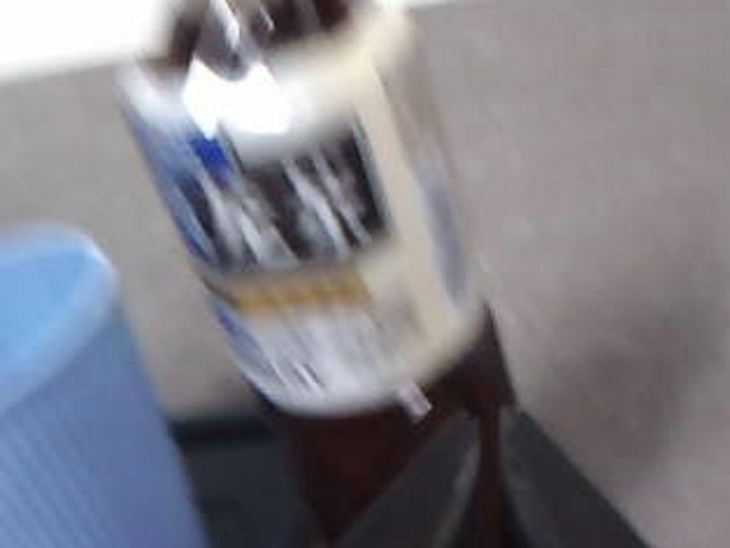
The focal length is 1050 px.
Estimate the distance that separates the surface at (x=487, y=370) and the surface at (x=303, y=449). In millimetres, please.
=> 44 millimetres
Please compare the surface at (x=342, y=35) and the surface at (x=686, y=226) and say which is nearer to the camera.
=> the surface at (x=342, y=35)
The surface at (x=303, y=449) is how far from the camera? In millimetres, please.
=> 239 millimetres
Work out whether the surface at (x=600, y=537) or the surface at (x=487, y=370) is the more distant one.
=> the surface at (x=487, y=370)
Find the distance between the surface at (x=303, y=286) and the camera. In millimetres, please.
=> 206 millimetres
What's the distance to the surface at (x=217, y=8) from the camera position? In millimetres, please.
=> 195 millimetres
Taking depth into account, what's the distance between the surface at (x=303, y=286) and the surface at (x=600, y=537)? In millimetres, please.
=> 122 millimetres
